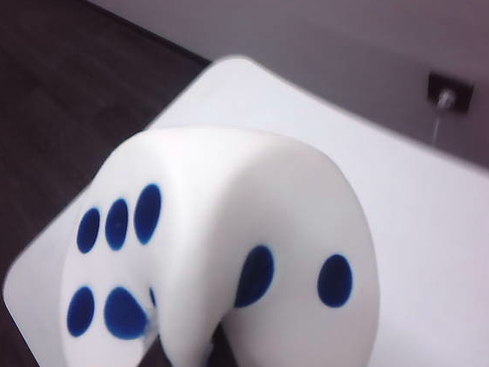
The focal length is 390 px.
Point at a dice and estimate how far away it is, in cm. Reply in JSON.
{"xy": [210, 226], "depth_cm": 9.5}
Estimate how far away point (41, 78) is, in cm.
202.7
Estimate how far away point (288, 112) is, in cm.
51.4
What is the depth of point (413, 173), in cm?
41.2
